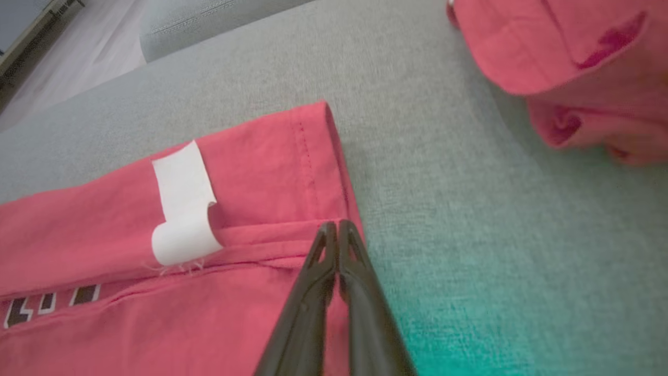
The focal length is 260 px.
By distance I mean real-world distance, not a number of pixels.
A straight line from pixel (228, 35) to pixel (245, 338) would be 267 mm long.
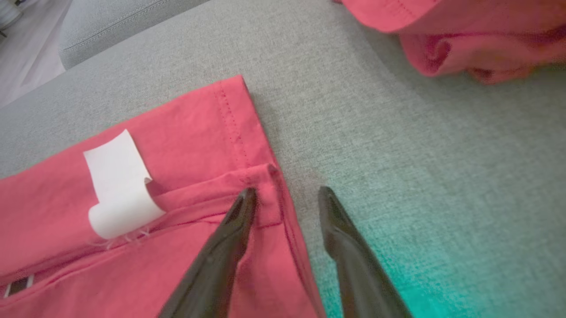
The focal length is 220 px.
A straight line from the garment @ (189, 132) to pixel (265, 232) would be 68 mm long.
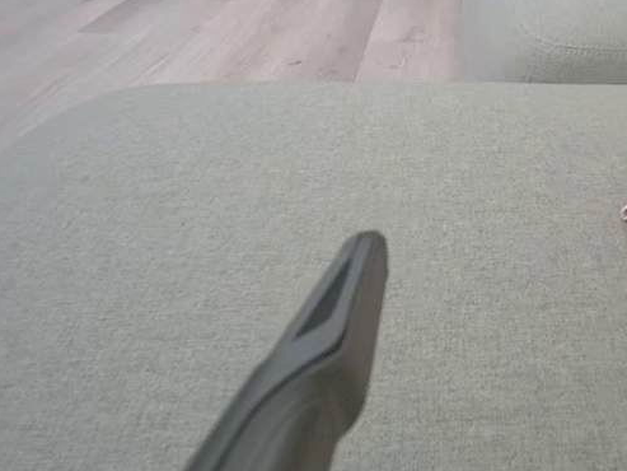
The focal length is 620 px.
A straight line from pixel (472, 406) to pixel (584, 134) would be 216 mm long.
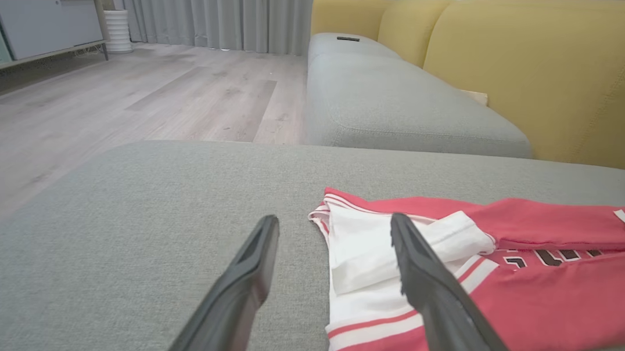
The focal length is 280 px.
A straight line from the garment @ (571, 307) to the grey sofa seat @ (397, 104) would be 626 mm long.
